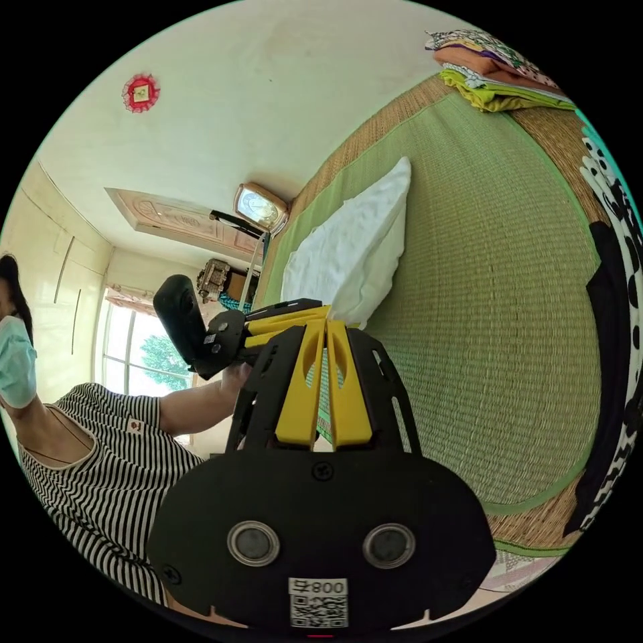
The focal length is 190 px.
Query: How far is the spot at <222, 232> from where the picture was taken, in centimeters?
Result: ~180.5 centimeters
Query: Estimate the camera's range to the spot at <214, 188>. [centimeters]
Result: ~100.2 centimeters
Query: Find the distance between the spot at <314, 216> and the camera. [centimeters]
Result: ~70.5 centimeters
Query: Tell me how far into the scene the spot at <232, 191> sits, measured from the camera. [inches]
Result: ~41.3 inches
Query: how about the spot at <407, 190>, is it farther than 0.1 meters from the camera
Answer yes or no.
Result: yes
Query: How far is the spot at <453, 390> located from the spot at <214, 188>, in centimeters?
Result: ~165.9 centimeters
